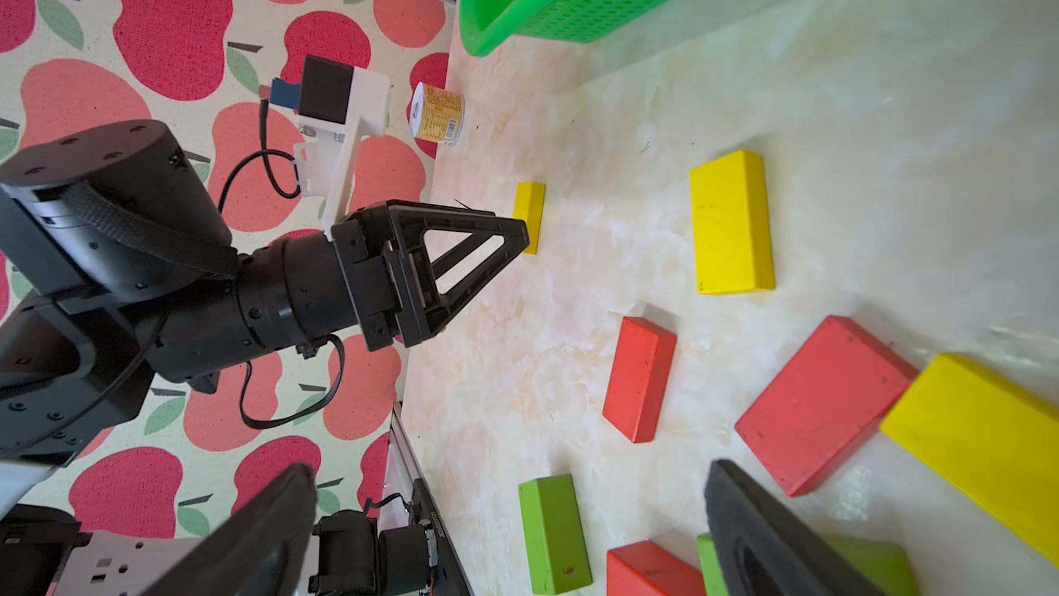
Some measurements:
Across, is the green block bigger than 6.7 cm?
Answer:
no
distance camera the green block
Tell me briefly.
Answer:
26.8 cm from the camera.
